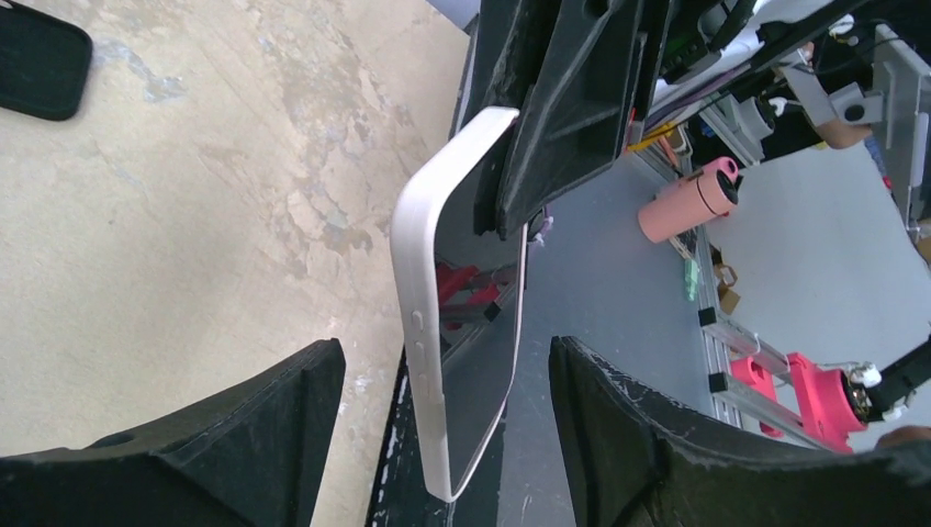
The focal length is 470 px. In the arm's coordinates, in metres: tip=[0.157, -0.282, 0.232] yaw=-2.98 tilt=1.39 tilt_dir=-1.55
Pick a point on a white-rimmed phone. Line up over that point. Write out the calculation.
White-rimmed phone: pixel (457, 266)
Going straight down, the gripper lands at: (447, 347)
Error right in the picture ≈ -0.014 m (measured parallel to the ground, though from here the point appears right of the landing spot)
Error up in the picture ≈ 0.013 m
Picture right, in the arm's axes = (cos(yaw), sin(yaw)) = (cos(-2.98), sin(-2.98)) = (-0.987, -0.161)
Picture up, in the arm's axes = (-sin(yaw), cos(yaw)) = (0.161, -0.987)
Move = error right * picture right + error up * picture up = -0.014 * (-0.987, -0.161) + 0.013 * (0.161, -0.987) = (0.016, -0.011) m
Target = tip + move = (0.157, -0.282) + (0.016, -0.011) = (0.173, -0.293) m
Distance to move = sqrt(0.016^2 + (-0.011)^2) = 0.019 m
Lined up to begin with (within 0.02 m)? 0.019 < 0.02, so yes
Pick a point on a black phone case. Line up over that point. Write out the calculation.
Black phone case: pixel (46, 46)
Going straight down, the gripper lands at: (447, 347)
Error right in the picture ≈ -0.182 m
Error up in the picture ≈ 0.227 m
Picture right, in the arm's axes = (cos(yaw), sin(yaw)) = (cos(-2.98), sin(-2.98)) = (-0.987, -0.161)
Picture up, in the arm's axes = (-sin(yaw), cos(yaw)) = (0.161, -0.987)
Move = error right * picture right + error up * picture up = -0.182 * (-0.987, -0.161) + 0.227 * (0.161, -0.987) = (0.216, -0.195) m
Target = tip + move = (0.157, -0.282) + (0.216, -0.195) = (0.373, -0.477) m
Distance to move = sqrt(0.216^2 + (-0.195)^2) = 0.291 m
Lined up to begin with (within 0.02 m)? 0.291 >= 0.02, so no
